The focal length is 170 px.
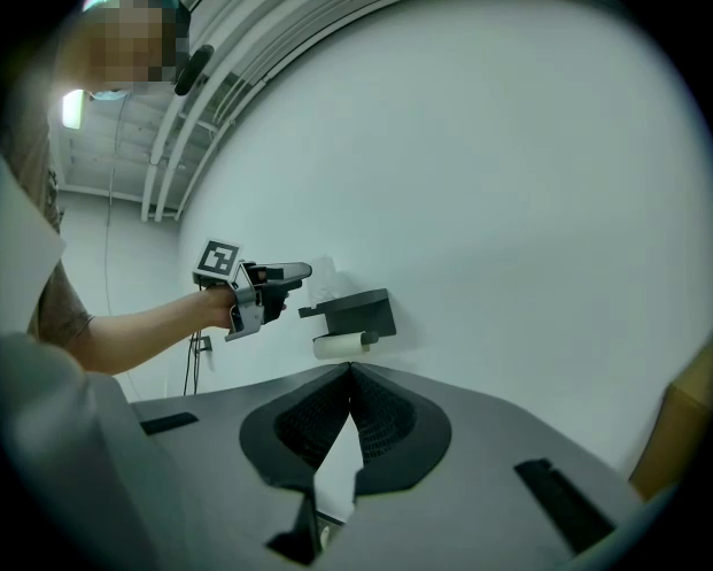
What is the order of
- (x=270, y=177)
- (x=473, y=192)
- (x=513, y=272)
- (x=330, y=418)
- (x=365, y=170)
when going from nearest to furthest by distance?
(x=330, y=418)
(x=513, y=272)
(x=473, y=192)
(x=365, y=170)
(x=270, y=177)

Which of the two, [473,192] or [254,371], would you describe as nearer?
[473,192]

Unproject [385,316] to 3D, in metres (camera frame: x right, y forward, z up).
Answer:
(0.059, 0.349, -0.064)

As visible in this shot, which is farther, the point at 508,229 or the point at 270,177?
the point at 270,177

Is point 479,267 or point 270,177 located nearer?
point 479,267

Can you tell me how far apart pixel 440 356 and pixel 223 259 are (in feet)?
1.350

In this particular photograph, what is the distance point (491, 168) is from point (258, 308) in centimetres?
49.4

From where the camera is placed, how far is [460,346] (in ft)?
0.917

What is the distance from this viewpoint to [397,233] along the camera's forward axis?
0.336 metres

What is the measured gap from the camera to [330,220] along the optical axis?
0.416 m

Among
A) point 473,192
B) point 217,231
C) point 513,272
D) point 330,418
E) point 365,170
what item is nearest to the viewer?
point 330,418

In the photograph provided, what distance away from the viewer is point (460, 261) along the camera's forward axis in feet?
0.923

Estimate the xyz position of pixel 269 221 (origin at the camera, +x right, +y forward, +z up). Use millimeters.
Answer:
(-303, 542, 223)

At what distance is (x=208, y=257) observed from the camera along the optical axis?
22.1 centimetres

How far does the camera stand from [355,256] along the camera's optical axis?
0.382 metres

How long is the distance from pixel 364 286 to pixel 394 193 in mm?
210

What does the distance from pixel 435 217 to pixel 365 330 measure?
0.270m

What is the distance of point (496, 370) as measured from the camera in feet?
0.805

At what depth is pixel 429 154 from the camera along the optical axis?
298mm

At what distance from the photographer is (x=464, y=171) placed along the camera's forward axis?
0.268m

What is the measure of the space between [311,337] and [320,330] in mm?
40

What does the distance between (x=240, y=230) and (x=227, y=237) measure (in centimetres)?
14.7

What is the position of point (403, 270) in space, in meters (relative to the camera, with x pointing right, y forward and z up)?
(0.092, 0.331, 0.029)
